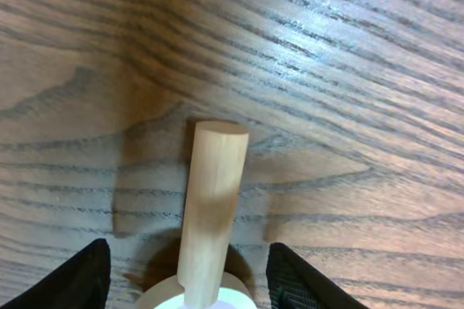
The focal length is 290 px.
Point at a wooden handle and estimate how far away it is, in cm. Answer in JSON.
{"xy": [221, 136], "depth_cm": 7.6}
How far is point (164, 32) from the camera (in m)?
0.080
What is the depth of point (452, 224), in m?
0.100
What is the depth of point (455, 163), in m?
0.092
